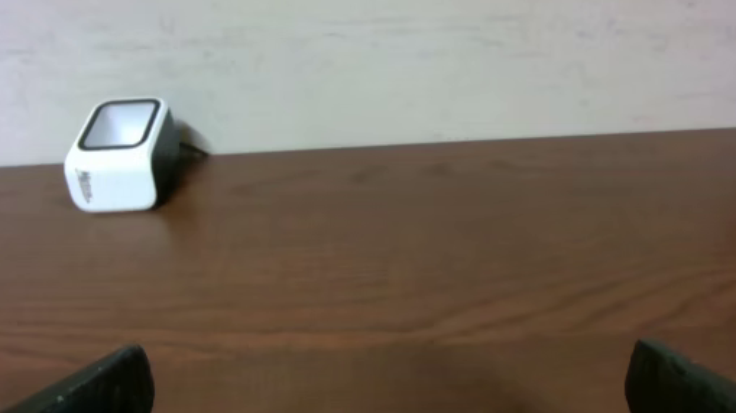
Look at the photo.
What's the extra depth of the surface at x=366, y=250 beyond the surface at x=41, y=384? No need to be exact.
approximately 103 mm
Let me know the depth of the surface at x=164, y=315. No need to be exact.
approximately 351 mm
What is the direct line distance between the surface at x=318, y=292 and the surface at x=434, y=168? No need to be exact.
approximately 233 mm
I'd like the distance from the camera to the surface at x=129, y=39. No need to be exact.
approximately 528 mm
How do the surface at x=599, y=306 and the surface at x=434, y=168 compare, which is closer to the camera?
the surface at x=599, y=306
At what distance from the camera does the surface at x=318, y=292 appear? No need to be exact.
approximately 362 mm
Could you tell me how far apart the surface at x=599, y=306 and the surface at x=366, y=250 really are? No need to be exact.
approximately 187 mm
